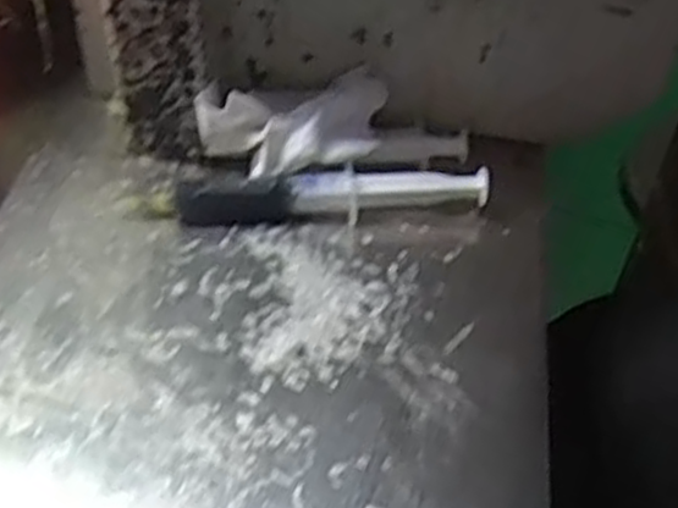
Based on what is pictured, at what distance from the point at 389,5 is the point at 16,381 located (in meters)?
0.221

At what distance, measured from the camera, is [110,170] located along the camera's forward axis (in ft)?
1.426

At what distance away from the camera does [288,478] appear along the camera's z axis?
0.325 m

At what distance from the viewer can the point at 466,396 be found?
352 millimetres

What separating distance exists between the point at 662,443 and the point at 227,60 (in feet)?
0.887

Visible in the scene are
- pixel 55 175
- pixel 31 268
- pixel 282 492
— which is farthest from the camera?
pixel 55 175

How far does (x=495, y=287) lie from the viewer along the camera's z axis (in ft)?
1.310

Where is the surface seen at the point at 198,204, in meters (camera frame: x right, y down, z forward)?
(-0.061, -0.021, 0.408)

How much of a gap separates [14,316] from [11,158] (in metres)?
0.127

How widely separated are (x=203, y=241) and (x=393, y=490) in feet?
0.459

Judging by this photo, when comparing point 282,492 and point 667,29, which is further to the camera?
point 667,29

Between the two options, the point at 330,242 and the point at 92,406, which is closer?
the point at 92,406

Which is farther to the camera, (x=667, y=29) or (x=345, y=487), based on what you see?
(x=667, y=29)

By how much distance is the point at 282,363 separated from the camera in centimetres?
35.9

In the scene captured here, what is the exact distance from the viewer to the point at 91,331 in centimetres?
36.9

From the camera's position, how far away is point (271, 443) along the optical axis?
0.335m

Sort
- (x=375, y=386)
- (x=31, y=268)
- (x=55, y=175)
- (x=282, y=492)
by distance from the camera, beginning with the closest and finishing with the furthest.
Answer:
(x=282, y=492)
(x=375, y=386)
(x=31, y=268)
(x=55, y=175)

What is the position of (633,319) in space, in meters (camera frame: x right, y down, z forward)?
(0.142, 0.032, 0.458)

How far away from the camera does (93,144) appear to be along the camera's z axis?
445 mm

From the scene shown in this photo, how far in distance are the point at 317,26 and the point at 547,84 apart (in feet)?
0.358

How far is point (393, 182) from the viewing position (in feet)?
1.349

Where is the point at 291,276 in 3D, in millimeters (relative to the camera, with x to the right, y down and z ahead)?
(-20, 9, 389)

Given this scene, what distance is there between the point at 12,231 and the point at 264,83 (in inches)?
5.36
